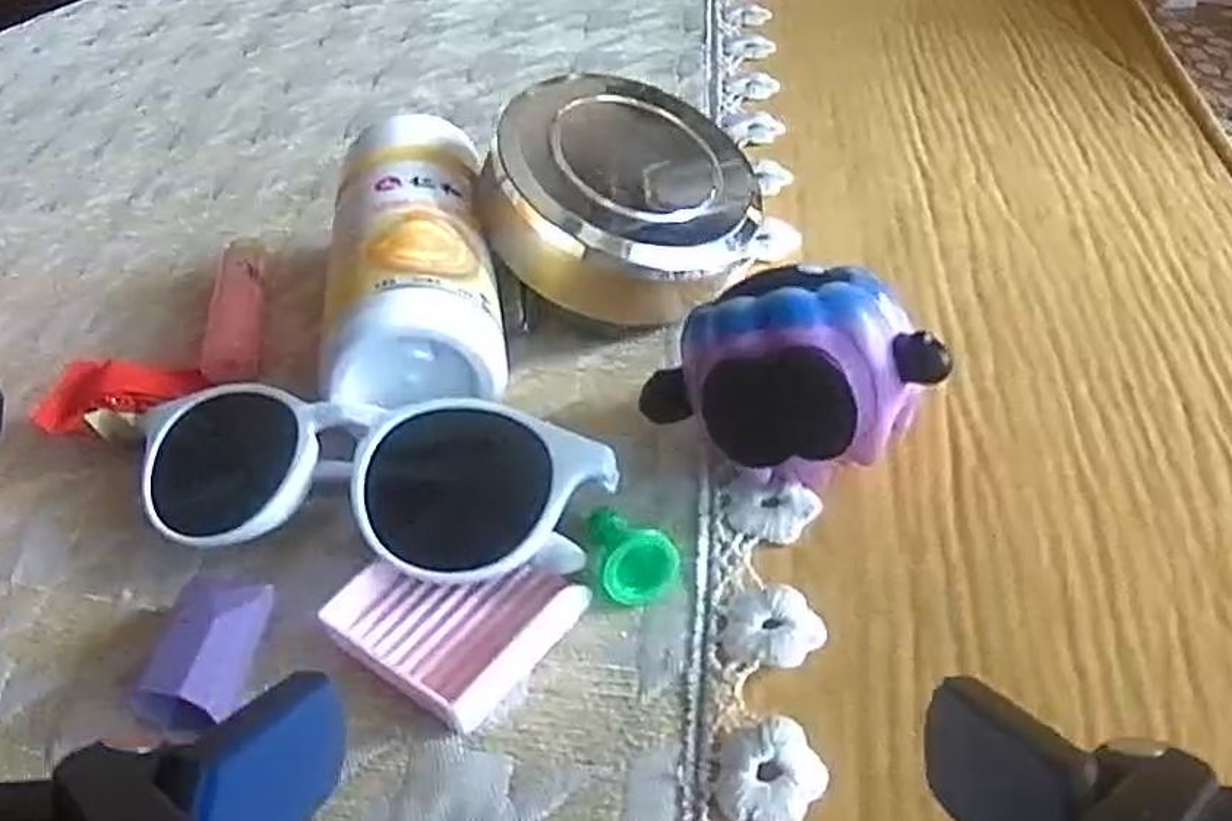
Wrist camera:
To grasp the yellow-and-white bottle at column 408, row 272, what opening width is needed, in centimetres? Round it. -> 4 cm.
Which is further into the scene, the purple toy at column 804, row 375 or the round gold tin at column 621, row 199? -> The round gold tin.
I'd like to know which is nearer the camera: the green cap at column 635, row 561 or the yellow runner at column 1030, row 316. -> The green cap.
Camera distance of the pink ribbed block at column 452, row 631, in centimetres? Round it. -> 22 cm.
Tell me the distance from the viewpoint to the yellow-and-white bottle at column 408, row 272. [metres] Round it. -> 0.25 m.
